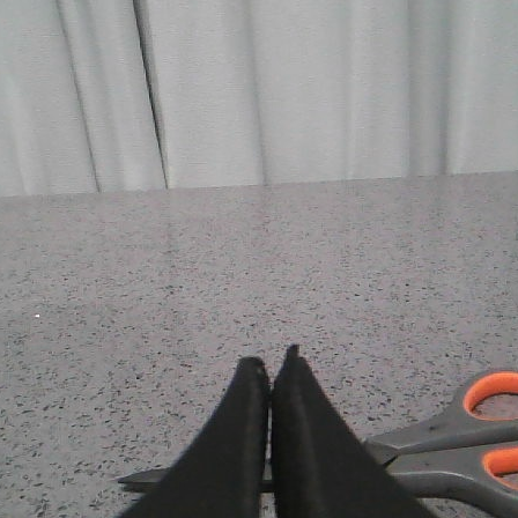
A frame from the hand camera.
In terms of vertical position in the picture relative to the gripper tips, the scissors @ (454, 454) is further down.
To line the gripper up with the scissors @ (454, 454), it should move 0.071 m right and 0.084 m down.
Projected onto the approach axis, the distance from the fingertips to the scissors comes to 0.078 m.
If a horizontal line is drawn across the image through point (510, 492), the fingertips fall above it.
